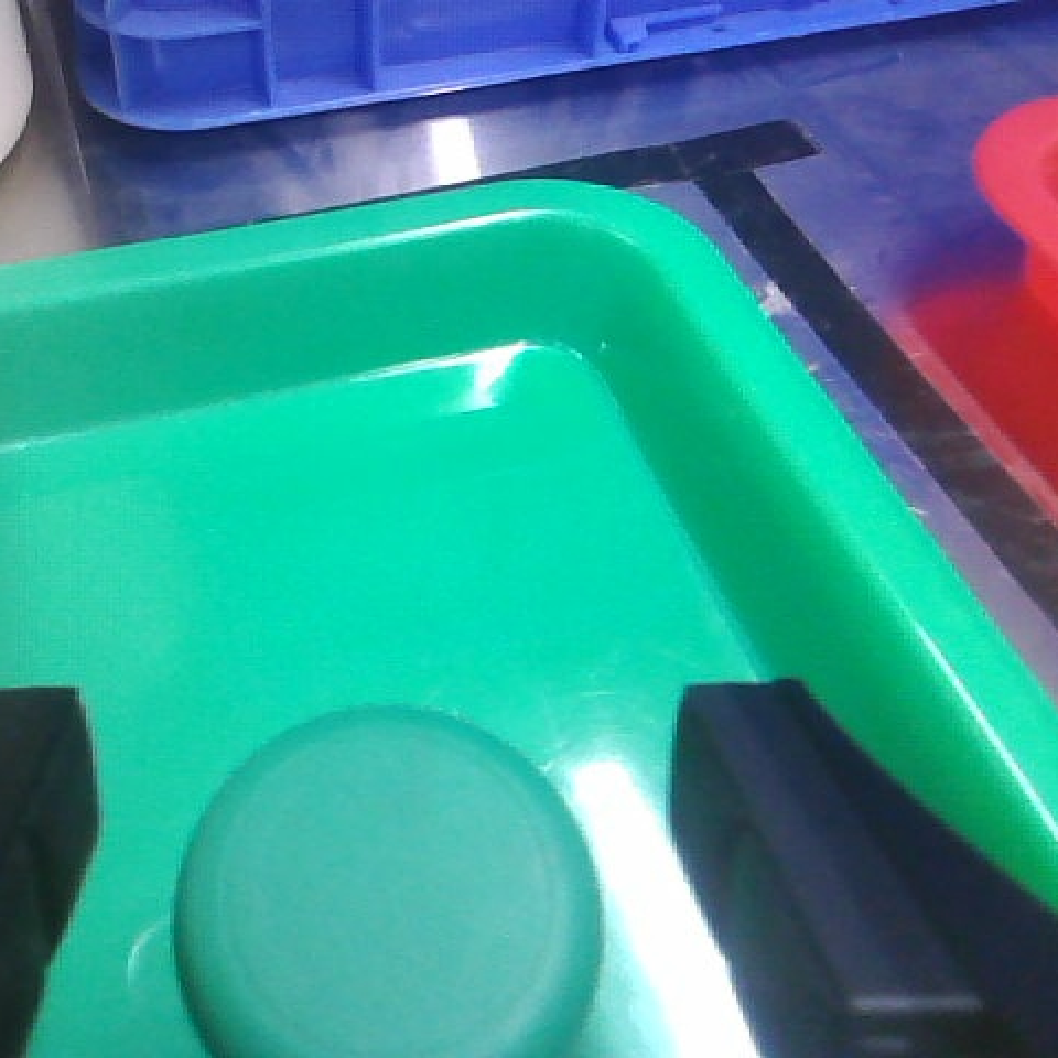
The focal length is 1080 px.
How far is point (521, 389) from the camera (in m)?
0.236
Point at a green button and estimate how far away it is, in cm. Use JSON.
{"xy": [391, 893], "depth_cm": 9.6}
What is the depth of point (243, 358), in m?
0.231
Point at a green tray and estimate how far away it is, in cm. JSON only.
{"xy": [483, 457], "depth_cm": 22.5}
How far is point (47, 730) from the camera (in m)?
0.100
